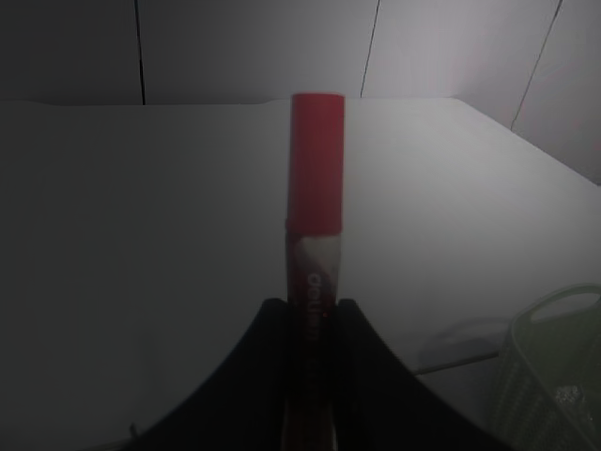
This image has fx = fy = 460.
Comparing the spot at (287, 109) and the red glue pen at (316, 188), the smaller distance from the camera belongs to the red glue pen at (316, 188).
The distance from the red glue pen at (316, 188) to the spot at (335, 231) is 0.4 inches.
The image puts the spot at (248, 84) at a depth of 32.7 inches.
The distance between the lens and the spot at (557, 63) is 40.4 inches.
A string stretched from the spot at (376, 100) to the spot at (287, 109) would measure 8.1 inches.
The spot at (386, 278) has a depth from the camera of 18.5 inches.
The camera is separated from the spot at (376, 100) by 36.6 inches.
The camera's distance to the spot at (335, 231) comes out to 4.2 inches.
